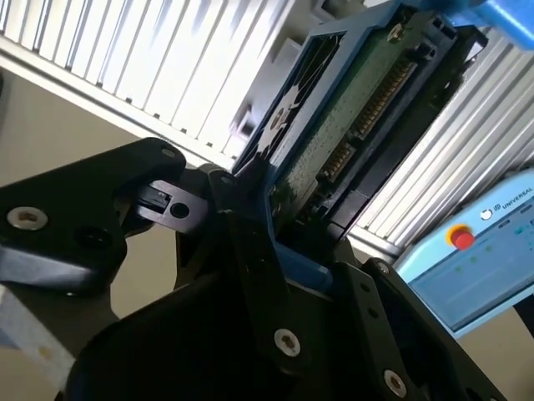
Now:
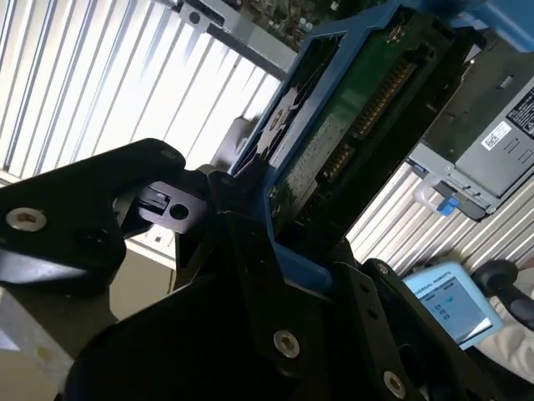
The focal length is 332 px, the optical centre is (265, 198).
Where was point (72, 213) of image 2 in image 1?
on the gripper
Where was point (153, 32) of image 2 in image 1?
out of view
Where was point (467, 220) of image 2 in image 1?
out of view
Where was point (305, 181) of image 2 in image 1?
moved
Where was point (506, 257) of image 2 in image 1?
out of view
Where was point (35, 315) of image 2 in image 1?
on the gripper
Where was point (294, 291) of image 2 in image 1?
on the gripper
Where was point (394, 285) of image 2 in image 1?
on the gripper
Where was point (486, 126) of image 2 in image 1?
out of view
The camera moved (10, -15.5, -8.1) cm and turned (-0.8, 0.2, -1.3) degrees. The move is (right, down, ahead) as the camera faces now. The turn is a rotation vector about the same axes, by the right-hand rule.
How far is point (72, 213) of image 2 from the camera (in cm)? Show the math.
In image 1: it moves with the camera, so can't triangulate
Depth by eye ≈ 7.4 cm
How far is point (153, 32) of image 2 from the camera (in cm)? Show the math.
In image 1: out of view, so can't triangulate
Depth by eye ≈ 40.8 cm
